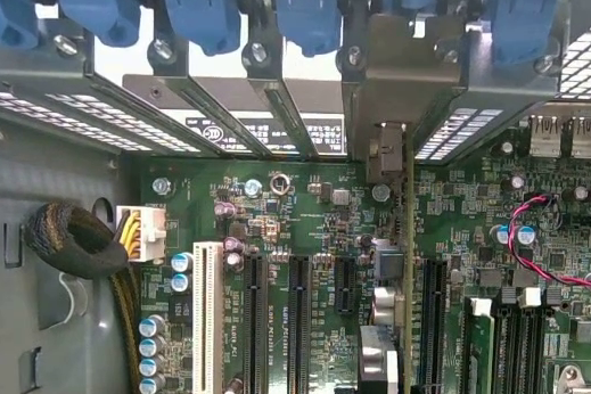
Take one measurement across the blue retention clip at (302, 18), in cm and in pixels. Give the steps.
Real size ~ 1.2 cm
Edge pixels: (276, 20), (340, 17)
Size in the image = sqrt((340 - 276)**2 + (20 - 17)**2) = 64 px
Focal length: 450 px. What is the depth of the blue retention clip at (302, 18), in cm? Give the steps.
Distance from the camera = focal length * real size / size in the image = 450 * 1.2 / 64 = 8.4 cm
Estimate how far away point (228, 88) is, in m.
0.106
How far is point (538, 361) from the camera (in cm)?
21.1
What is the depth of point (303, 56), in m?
0.096
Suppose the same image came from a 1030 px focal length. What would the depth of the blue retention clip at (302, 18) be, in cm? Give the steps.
Distance from the camera = focal length * real size / size in the image = 1030 * 1.2 / 64 = 19.3 cm
